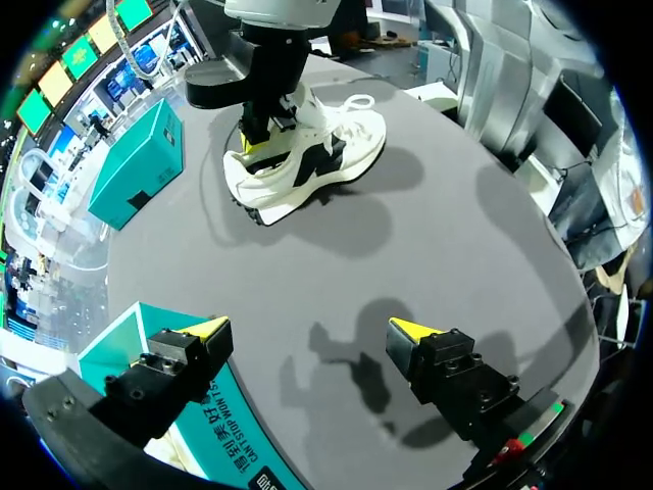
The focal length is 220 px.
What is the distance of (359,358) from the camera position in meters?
0.238

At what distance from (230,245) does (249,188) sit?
0.376 ft

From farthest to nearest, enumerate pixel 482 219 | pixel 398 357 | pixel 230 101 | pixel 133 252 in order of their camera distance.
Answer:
pixel 133 252 → pixel 482 219 → pixel 230 101 → pixel 398 357

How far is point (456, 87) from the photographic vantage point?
72.1 centimetres

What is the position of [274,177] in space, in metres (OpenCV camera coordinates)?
(-0.057, -0.088, 0.275)

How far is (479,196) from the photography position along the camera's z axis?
0.941 ft

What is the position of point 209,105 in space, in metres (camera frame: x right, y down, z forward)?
(-0.096, -0.121, 0.145)

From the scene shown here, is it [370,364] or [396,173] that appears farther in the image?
[396,173]

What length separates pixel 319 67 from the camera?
0.574 meters

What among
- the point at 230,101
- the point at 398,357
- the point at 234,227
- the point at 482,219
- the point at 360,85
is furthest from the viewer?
the point at 360,85

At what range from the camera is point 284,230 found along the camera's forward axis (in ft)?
1.087

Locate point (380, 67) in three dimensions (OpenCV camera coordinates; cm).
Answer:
(76.6, -215.4, 192.2)

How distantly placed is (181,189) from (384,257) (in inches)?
18.56

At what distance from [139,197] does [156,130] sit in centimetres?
18.7

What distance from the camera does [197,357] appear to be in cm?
6.9

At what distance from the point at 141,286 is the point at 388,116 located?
66.1 cm

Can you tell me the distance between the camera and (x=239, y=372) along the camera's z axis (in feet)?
0.837

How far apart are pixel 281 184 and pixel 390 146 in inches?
8.82

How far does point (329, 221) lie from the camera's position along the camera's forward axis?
32.2 cm

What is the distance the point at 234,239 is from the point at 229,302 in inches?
4.18

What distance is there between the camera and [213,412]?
0.165 meters

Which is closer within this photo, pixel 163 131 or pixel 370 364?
pixel 370 364

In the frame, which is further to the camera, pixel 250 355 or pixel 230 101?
pixel 250 355
